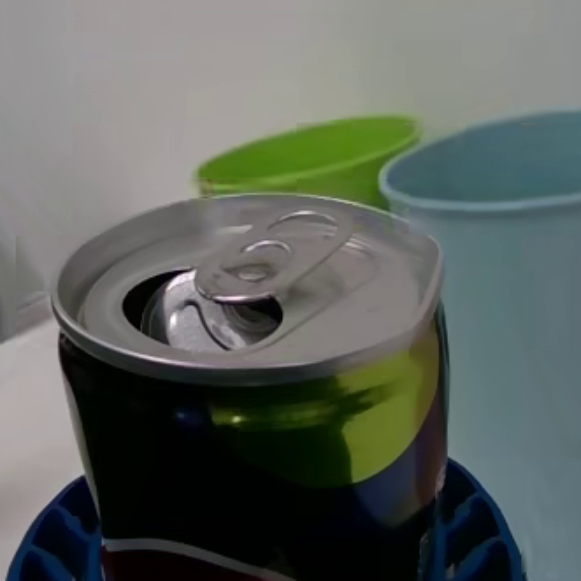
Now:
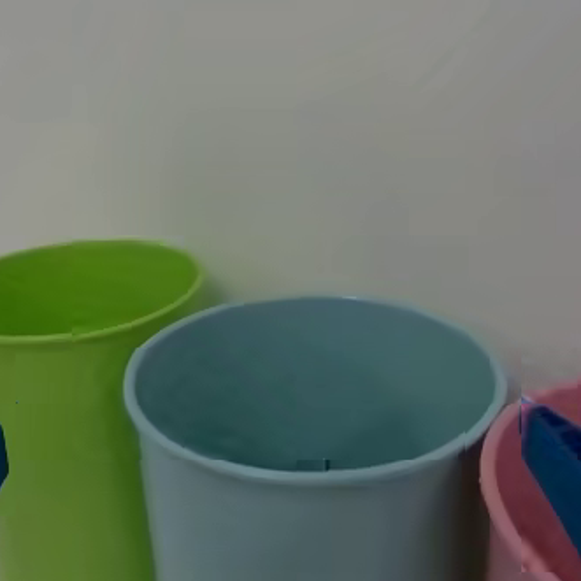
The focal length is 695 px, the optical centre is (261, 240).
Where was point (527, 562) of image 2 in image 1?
out of view
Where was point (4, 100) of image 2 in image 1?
[214, 25]
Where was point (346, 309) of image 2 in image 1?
[566, 117]
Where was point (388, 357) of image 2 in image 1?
out of view
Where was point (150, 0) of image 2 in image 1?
out of view
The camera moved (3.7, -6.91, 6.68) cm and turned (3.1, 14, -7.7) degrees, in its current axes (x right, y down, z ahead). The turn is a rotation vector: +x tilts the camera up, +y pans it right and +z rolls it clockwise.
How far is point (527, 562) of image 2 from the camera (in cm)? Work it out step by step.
Same point in image 1: out of view, so can't triangulate
Depth ≈ 19.2 cm
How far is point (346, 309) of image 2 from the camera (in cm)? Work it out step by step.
Same point in image 1: (566, 117)
Lens distortion: small
Without the rotation = (566, 117) rotated by (-3.1, -14, 7.7) degrees = (389, 191)
Disparity in y = 191 − 309 = -118 px
Pixels from centre = 191 − 240 = -49 px
Depth = (focal length × move down − pixels from centre × move ahead) / disparity = (695 × (-6.91) − (-49) × 6.68) / (-118) = (-4802.45 − (-327.32)) / (-118) = -4475.13 / (-118) = 37.9 cm
